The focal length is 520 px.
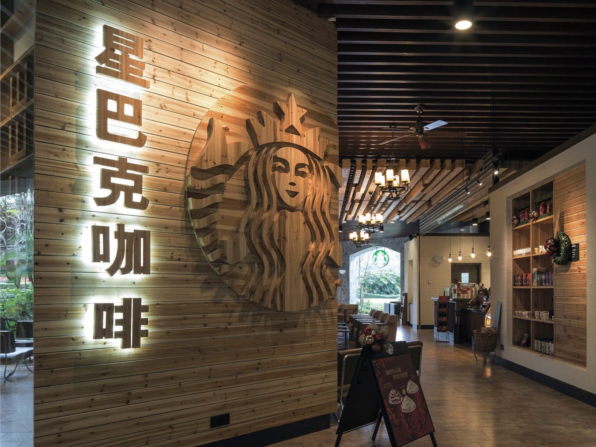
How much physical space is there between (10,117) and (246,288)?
2.27m

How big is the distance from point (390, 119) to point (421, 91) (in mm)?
1204

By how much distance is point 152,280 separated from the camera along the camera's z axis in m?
4.04

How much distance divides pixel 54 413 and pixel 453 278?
19177mm

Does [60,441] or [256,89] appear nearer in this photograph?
[60,441]

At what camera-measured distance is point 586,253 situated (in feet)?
21.9

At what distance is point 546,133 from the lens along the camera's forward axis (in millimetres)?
9492

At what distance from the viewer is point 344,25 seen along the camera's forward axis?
5.75 meters

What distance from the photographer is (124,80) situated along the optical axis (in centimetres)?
389

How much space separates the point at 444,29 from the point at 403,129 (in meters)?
3.47

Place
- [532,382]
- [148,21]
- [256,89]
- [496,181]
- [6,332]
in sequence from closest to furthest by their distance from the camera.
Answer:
1. [6,332]
2. [148,21]
3. [256,89]
4. [532,382]
5. [496,181]

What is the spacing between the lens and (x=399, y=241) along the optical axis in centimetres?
2455

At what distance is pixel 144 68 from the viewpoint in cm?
407

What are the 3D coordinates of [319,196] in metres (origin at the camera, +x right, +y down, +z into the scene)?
(0.22, -0.28, 5.41)

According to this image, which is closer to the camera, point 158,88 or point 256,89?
point 158,88

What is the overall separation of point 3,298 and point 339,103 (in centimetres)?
579

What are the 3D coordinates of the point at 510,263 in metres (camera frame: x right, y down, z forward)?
(3.91, 0.74, 9.59)

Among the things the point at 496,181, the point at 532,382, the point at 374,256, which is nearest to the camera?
the point at 532,382

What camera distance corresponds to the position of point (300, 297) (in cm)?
514

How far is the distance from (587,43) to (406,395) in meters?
4.58

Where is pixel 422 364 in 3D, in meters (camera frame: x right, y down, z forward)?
(2.44, 2.76, 10.21)

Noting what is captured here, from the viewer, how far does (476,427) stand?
5.57m

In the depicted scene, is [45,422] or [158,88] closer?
[45,422]
